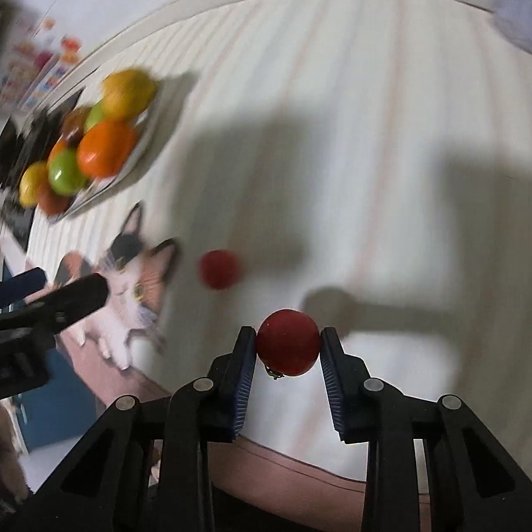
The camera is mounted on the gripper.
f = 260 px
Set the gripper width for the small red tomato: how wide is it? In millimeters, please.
Looks like 30 millimetres.
